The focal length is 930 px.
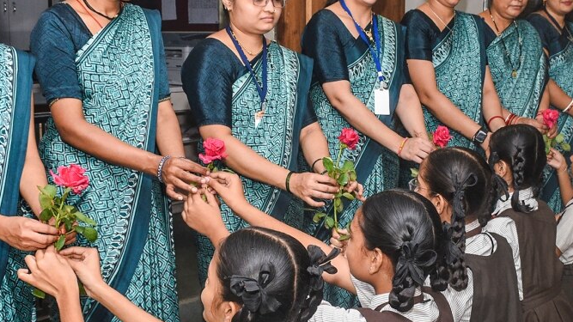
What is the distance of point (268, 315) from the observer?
177cm

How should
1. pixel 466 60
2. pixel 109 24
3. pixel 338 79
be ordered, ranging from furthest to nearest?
pixel 466 60 > pixel 338 79 > pixel 109 24

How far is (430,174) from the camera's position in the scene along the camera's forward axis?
2631 millimetres

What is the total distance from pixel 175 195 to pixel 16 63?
0.53 m

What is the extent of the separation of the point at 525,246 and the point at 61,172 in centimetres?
149

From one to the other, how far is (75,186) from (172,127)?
77 centimetres

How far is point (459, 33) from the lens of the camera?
3.87 m

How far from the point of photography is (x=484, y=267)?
8.15 ft

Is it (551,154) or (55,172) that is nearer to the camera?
(55,172)

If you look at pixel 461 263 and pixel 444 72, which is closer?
pixel 461 263

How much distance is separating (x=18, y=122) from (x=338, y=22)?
131cm

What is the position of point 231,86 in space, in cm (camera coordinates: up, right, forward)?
(23, -17, 288)

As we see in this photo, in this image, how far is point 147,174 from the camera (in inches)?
106

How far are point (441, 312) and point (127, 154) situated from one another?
971 mm

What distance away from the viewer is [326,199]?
2705 mm

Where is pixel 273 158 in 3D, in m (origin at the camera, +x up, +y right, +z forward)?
(0.01, -0.04, 2.94)

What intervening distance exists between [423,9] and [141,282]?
1813 millimetres

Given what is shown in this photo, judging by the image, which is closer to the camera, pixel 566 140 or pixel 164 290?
pixel 164 290

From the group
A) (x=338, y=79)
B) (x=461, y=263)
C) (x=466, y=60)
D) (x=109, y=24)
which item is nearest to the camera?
(x=461, y=263)

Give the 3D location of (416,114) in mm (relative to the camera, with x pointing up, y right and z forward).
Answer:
(180, 503, 3579)

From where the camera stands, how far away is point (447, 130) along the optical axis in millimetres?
3005

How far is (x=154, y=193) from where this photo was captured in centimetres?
276

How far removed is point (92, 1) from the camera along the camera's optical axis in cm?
268
